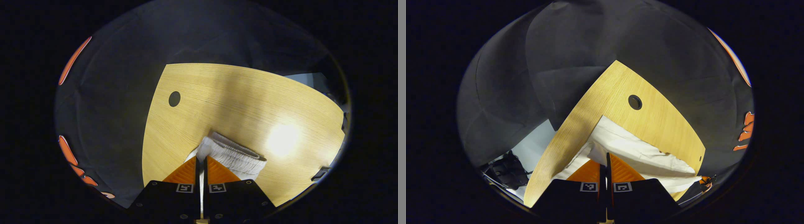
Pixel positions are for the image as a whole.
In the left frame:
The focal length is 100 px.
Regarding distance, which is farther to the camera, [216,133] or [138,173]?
[138,173]

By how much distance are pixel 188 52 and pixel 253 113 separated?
1.302ft

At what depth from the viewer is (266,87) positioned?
18.5 cm

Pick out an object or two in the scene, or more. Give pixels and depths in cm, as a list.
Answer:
- trousers (231, 154): 17.7 cm

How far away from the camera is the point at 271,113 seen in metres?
0.174

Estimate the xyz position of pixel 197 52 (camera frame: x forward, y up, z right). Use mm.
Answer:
(378, 332, -10)

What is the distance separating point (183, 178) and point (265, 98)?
0.226m

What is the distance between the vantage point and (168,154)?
0.318 metres

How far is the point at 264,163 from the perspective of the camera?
0.492 feet

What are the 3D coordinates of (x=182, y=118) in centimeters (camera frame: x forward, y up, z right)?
(30.1, -1.3, -5.1)

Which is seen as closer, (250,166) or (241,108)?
(250,166)

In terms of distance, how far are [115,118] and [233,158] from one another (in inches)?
15.25

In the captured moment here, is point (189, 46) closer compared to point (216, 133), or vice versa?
point (216, 133)

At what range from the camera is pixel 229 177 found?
0.083 m

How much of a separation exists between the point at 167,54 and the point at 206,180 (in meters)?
0.466

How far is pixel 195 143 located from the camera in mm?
266

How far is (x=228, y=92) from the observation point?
0.772 ft

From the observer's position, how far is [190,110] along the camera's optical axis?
11.41 inches
